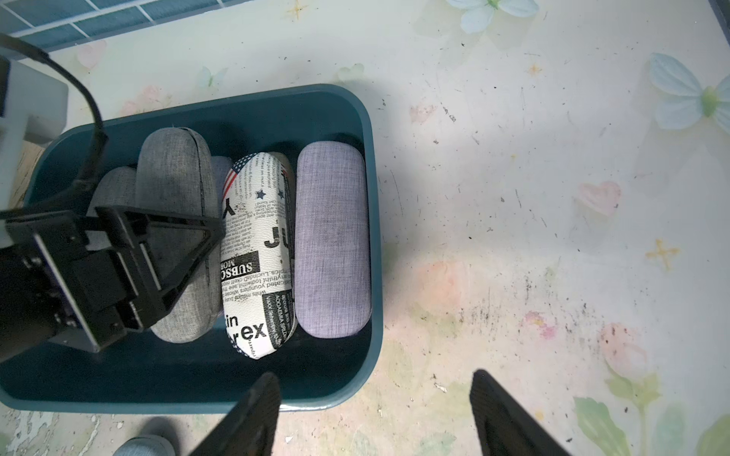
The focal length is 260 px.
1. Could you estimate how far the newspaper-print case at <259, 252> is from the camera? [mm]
Approximately 208 mm.
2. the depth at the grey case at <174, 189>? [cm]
Approximately 21 cm.
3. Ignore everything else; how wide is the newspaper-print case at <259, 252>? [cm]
roughly 6 cm
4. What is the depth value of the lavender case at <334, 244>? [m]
Its depth is about 0.20 m.
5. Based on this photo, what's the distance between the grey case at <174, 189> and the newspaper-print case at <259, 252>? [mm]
Just about 84 mm.
